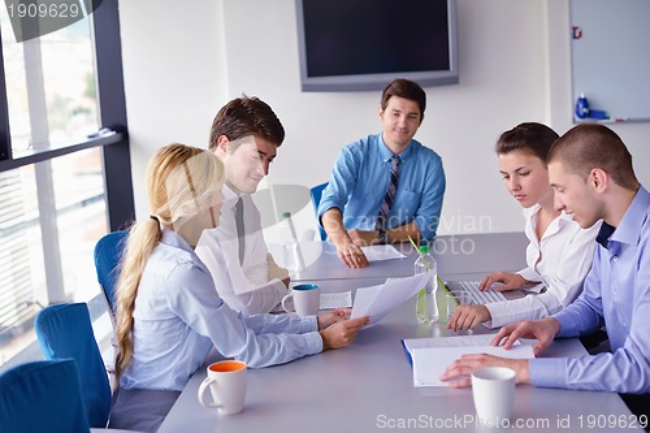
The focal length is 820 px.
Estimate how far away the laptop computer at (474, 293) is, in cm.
256.6
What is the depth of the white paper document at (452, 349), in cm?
192.1
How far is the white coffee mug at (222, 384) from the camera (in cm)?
165.4
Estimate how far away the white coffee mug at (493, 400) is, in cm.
155.3
